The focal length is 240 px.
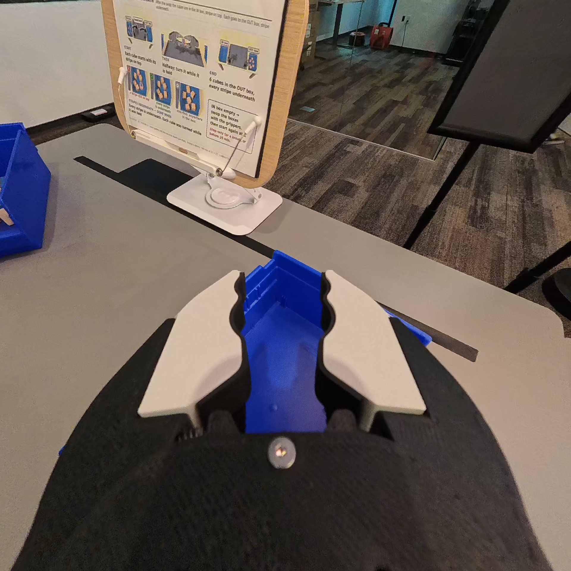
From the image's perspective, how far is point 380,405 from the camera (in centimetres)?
6.3

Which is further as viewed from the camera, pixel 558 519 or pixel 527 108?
pixel 527 108

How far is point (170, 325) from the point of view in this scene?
0.090 metres

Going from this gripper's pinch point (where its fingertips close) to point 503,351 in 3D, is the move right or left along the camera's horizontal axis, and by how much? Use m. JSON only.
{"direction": "right", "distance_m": 0.335}

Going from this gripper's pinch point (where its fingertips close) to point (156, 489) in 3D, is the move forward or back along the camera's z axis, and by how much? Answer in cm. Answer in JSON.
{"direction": "back", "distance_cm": 10.0}

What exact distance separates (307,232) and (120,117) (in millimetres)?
400

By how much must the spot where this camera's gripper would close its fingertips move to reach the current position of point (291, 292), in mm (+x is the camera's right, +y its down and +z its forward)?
(10, 17, 212)

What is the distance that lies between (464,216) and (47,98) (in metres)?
3.647

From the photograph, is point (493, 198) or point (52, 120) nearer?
point (493, 198)

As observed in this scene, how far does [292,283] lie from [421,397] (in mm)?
279

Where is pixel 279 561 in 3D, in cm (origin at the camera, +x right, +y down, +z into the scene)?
(-0.1, 4.3, 3.7)

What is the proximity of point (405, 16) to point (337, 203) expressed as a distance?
6064 millimetres

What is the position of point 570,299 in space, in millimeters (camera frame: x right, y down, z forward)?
(1488, 72, 1252)

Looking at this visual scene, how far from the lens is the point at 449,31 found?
4.526 metres

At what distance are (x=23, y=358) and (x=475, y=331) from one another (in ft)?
2.165

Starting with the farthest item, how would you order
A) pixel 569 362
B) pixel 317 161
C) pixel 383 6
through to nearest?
pixel 383 6, pixel 317 161, pixel 569 362

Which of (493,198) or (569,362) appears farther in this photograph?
(493,198)

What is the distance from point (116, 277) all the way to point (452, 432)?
0.481m

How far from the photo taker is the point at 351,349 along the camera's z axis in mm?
80

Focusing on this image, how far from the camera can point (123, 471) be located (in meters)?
0.051

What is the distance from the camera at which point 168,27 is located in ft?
1.044

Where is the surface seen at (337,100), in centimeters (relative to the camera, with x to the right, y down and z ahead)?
(67.6, -242.1, 313.8)

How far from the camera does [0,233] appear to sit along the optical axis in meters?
0.378

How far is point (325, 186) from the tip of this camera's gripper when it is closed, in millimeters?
1936

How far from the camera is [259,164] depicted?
0.343 meters

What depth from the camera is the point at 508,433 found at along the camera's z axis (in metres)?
0.302

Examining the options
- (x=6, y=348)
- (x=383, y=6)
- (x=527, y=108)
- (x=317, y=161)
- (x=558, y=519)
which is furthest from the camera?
(x=383, y=6)
